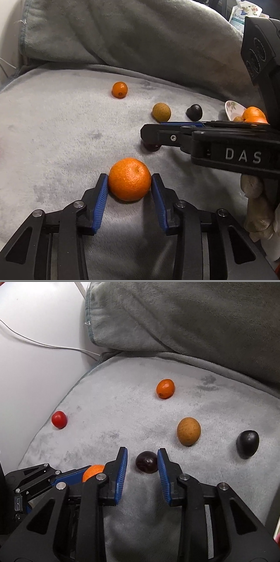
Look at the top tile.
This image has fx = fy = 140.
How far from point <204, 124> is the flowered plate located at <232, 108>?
approximately 19.6 cm
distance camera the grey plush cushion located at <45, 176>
approximately 10.4 cm
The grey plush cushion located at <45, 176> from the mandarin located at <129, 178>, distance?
approximately 7.7 cm
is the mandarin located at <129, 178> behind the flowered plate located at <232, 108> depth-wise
nope
